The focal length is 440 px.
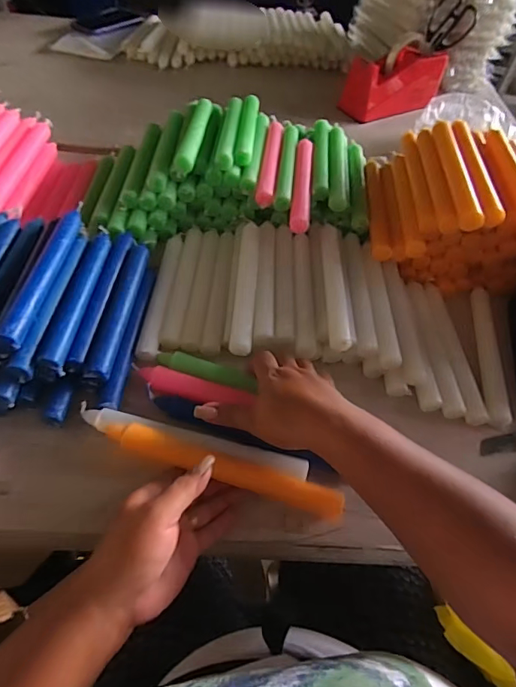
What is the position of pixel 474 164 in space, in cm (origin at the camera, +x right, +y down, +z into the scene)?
(25.3, -20.9, 51.9)

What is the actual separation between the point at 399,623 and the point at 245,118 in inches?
26.56

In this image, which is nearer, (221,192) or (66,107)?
(221,192)

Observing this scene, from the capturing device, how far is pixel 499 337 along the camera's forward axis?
0.524 meters

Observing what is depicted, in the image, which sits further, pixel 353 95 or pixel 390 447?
pixel 353 95

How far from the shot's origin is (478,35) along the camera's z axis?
0.900 meters

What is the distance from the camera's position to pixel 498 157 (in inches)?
22.32

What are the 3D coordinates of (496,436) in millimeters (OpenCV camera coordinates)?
(246, 96, 457)

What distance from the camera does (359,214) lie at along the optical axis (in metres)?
0.590

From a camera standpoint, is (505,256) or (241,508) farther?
(505,256)

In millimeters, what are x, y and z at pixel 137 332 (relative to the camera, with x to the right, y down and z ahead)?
(-131, -11, 480)

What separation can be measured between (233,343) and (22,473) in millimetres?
230

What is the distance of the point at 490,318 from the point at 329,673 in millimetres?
440

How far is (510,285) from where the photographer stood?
1.897ft

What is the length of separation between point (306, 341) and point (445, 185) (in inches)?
10.12

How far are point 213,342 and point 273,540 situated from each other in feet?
0.688

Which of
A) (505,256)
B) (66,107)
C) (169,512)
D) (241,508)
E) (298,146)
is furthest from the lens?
(66,107)

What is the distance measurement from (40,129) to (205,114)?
9.71 inches

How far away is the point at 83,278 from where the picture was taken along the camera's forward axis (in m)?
0.479

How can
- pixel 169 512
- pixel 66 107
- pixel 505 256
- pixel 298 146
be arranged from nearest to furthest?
pixel 169 512
pixel 505 256
pixel 298 146
pixel 66 107

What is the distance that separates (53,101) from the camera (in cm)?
80.0

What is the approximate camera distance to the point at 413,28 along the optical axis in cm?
88.7

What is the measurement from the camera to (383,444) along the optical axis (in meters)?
0.327
